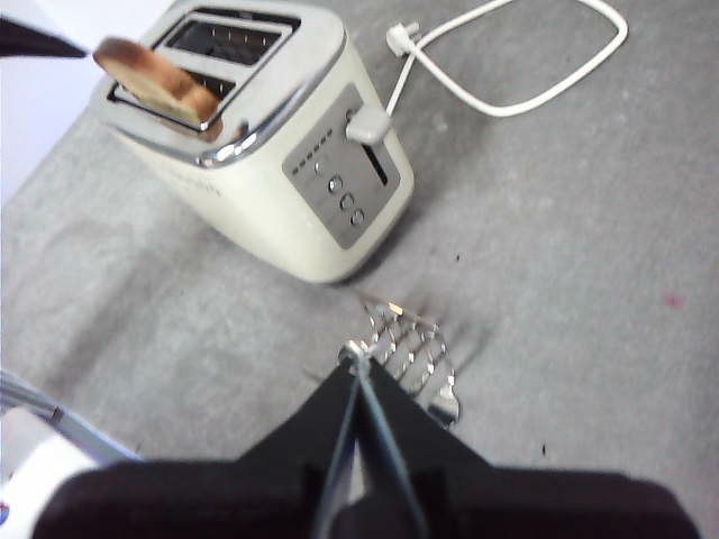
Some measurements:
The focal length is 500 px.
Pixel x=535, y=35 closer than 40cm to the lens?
nope

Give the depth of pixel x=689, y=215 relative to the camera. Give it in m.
Looks like 0.374m.

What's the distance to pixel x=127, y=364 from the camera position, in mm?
527mm from the camera.

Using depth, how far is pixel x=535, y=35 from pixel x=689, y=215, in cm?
27.2cm

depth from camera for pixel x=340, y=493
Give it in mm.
I'd estimate 98mm.

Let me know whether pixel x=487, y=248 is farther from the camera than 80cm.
nope

